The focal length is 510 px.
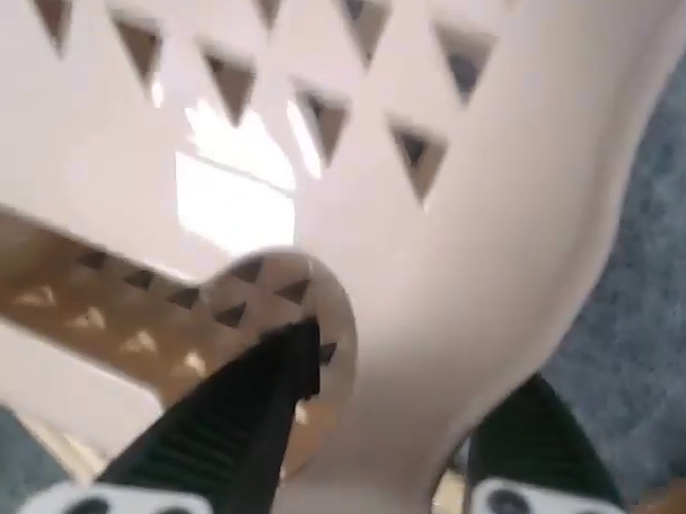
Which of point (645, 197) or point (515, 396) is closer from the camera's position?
point (515, 396)

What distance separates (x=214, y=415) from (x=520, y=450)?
0.054 meters

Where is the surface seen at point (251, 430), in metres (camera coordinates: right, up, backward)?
(-0.017, -0.032, -0.095)

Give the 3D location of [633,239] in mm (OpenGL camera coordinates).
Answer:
(95, 6, -169)

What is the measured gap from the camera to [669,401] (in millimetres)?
170

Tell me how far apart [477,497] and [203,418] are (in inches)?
1.94

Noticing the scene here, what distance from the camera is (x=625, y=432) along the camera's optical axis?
17.1 centimetres

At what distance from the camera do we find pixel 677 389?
6.68 inches

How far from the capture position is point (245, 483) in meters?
0.083

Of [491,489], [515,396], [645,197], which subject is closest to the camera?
[491,489]

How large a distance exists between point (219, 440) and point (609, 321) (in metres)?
0.136

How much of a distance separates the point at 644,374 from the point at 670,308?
0.023m

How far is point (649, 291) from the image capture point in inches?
6.64

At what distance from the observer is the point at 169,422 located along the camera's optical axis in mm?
92

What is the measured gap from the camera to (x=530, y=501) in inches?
2.94

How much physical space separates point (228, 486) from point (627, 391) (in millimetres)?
143

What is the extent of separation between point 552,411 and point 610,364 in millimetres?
89

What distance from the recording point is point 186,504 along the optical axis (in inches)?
2.89

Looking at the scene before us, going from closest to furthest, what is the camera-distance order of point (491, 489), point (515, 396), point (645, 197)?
1. point (491, 489)
2. point (515, 396)
3. point (645, 197)

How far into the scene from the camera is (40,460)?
174 mm

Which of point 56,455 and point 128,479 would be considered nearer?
point 128,479

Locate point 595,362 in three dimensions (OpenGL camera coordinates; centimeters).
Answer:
(8.3, -3.5, -17.1)
